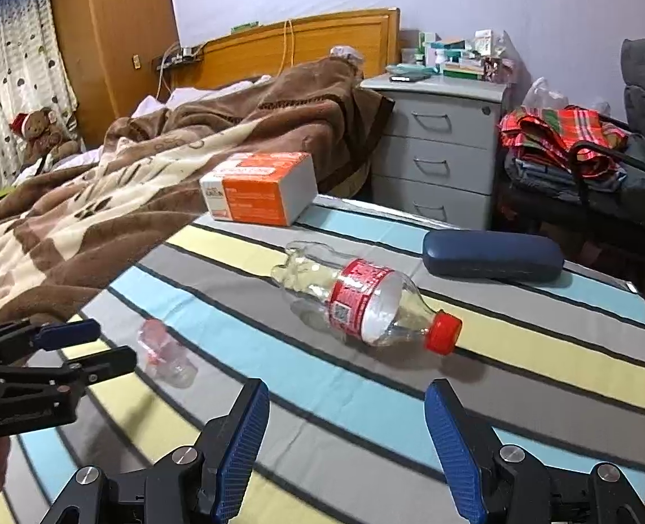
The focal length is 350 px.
Prompt: Estimate depth: the dark blue case @ x=492, y=262. Give it in centimeters.
Response: 30.4

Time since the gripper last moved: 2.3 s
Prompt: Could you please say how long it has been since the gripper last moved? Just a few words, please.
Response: 2.3 s

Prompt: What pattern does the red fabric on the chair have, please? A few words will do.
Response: Plaid checks

Prompt: what is distance of the larger empty bottle @ x=368, y=298 to the camera
Give it in centimeters.
Response: 23.6

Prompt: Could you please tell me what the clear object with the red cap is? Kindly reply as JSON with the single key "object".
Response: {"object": "plastic bottle"}

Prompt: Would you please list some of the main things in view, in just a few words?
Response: Bottles, box, dark blue case, bed, drawers, chair

